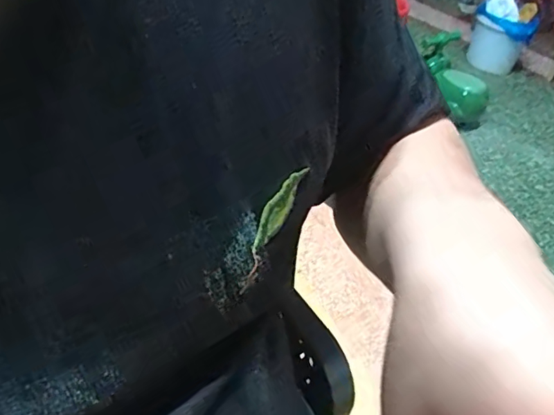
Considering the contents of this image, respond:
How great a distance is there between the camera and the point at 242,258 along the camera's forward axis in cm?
23.5

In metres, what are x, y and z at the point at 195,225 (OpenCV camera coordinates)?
(-0.035, 0.008, 0.217)

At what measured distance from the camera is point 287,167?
0.245 m

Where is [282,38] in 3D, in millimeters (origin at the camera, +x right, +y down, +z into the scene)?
(3, -76, 227)

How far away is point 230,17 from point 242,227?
0.301 feet

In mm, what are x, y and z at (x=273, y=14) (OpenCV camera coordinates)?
(-1, -85, 222)

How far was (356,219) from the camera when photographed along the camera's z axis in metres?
0.354

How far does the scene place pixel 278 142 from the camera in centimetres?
23.8

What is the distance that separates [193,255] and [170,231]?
0.050 feet

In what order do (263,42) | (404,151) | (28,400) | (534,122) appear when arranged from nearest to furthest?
(28,400), (263,42), (404,151), (534,122)

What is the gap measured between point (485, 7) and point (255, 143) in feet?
8.934

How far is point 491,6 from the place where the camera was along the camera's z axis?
97.94 inches

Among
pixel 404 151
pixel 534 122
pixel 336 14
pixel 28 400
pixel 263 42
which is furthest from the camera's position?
pixel 534 122

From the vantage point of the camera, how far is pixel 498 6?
7.995 feet

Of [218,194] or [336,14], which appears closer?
[218,194]

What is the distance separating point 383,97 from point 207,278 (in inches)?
6.75

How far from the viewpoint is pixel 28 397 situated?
0.191 metres

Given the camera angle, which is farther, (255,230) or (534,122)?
(534,122)

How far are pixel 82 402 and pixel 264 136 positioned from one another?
0.446ft

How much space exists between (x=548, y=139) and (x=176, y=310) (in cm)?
244.5

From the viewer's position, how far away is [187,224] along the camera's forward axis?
21.5 cm

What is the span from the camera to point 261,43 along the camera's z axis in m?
0.221

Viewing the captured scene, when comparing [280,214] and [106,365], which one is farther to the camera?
[280,214]
